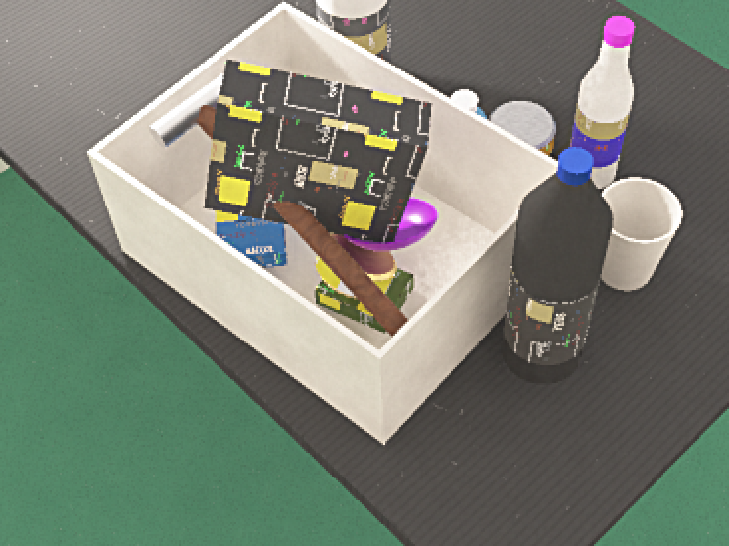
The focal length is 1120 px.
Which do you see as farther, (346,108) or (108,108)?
(108,108)

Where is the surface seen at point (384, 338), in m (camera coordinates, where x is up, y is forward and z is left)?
(-0.073, 1.232, -0.022)

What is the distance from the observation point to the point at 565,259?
1.011m

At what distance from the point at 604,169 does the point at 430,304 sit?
0.383 metres

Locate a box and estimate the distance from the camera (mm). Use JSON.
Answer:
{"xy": [314, 151], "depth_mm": 1095}

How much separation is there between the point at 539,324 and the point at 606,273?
0.184 m

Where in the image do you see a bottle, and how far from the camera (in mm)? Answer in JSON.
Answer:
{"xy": [555, 271], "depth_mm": 1028}

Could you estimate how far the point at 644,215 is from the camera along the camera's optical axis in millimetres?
1251

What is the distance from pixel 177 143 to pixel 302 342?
0.309 m

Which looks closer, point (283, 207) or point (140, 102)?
point (283, 207)

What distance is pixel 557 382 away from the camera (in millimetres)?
1193

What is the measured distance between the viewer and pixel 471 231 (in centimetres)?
131.6

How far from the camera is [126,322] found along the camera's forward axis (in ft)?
7.813

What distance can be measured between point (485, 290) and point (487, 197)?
0.160m

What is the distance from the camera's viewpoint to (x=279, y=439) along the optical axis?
2204mm

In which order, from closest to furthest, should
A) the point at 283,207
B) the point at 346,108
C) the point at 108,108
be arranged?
the point at 346,108 → the point at 283,207 → the point at 108,108

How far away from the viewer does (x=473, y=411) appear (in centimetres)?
117.7

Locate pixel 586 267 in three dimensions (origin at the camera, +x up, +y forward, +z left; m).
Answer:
(0.006, 1.028, -0.206)

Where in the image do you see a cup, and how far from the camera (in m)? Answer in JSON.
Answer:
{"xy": [638, 219], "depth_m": 1.259}

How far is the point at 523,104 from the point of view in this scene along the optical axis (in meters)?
1.390
